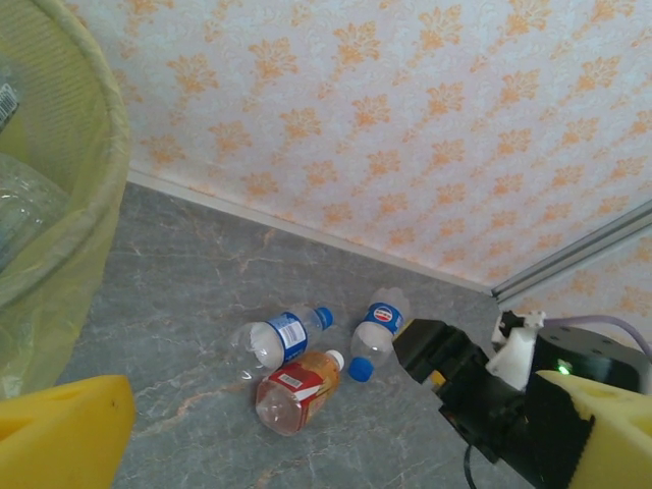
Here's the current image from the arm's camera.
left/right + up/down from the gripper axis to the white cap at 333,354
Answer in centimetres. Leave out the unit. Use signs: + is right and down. [1.0, 28.1]
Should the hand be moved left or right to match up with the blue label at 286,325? left
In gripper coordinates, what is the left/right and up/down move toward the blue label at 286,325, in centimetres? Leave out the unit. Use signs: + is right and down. [-4.6, 21.8]
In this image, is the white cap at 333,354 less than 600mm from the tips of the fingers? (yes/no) Yes
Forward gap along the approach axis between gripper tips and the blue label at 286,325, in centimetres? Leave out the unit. 31.3
